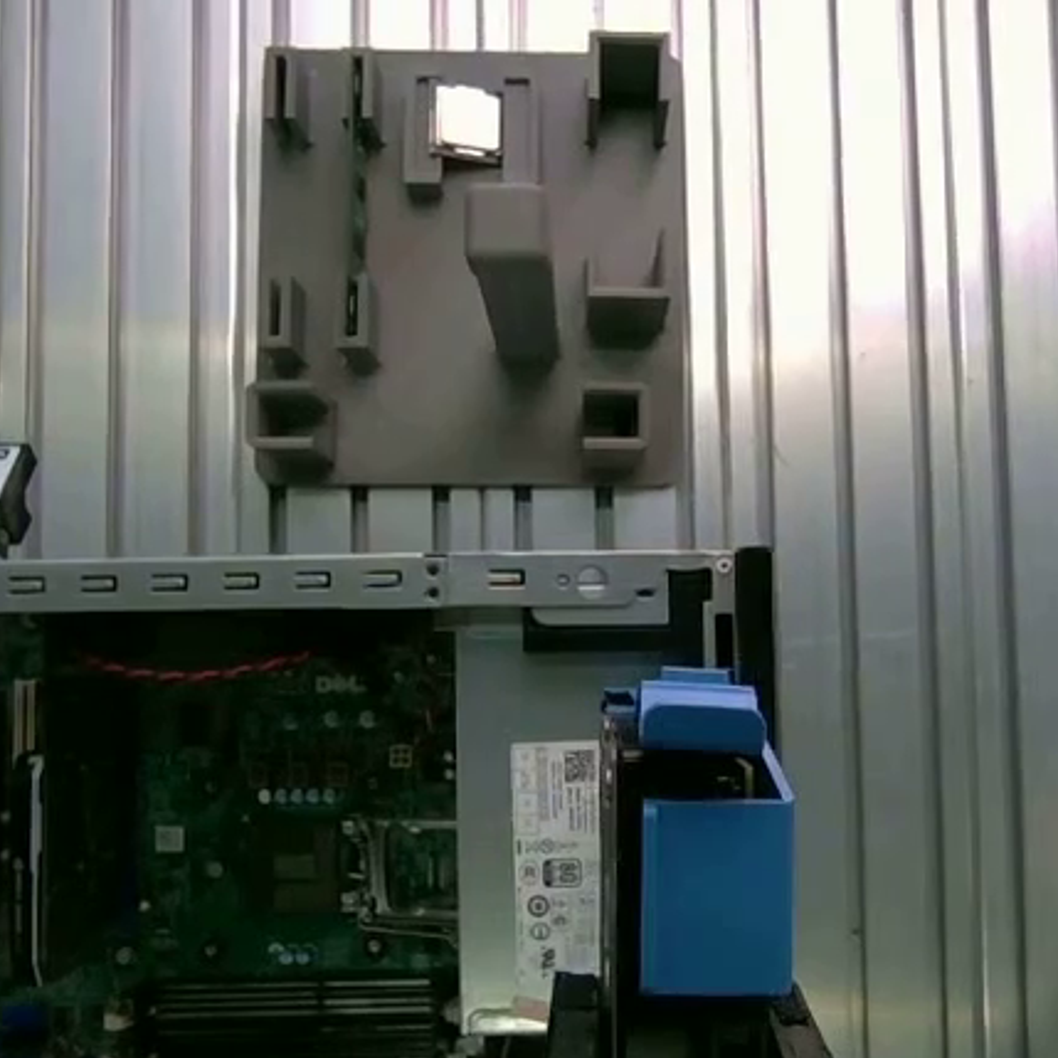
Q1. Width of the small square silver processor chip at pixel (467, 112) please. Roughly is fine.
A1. Looks like 3 cm.

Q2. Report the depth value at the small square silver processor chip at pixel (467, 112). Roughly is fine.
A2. 47 cm.

